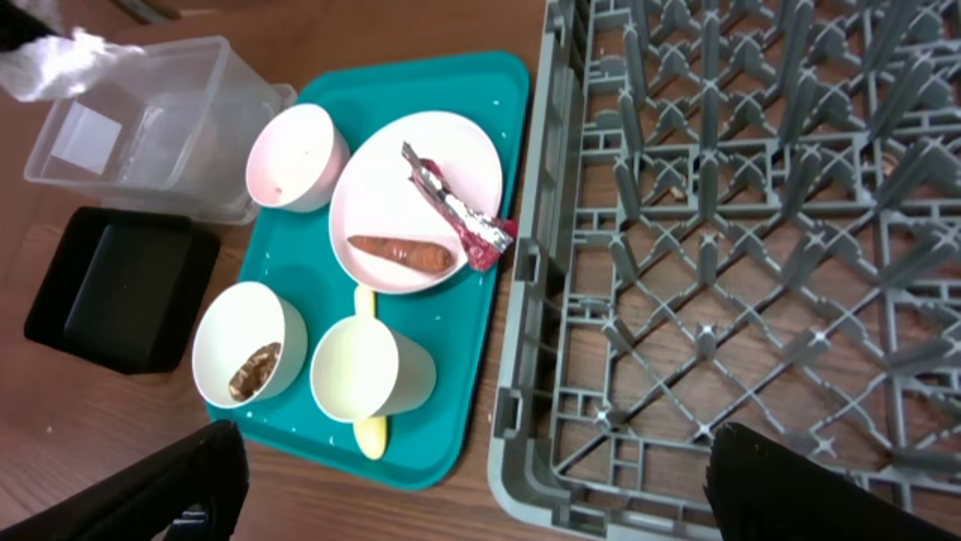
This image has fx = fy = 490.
**If the camera wanted to lean toward the bowl at pixel 251,320, which way would it lean, right or left?**
left

**Which side edge of the image, left or right, would the bowl at pixel 251,320 reach first if pushed sideways along the shortest route out?**
left

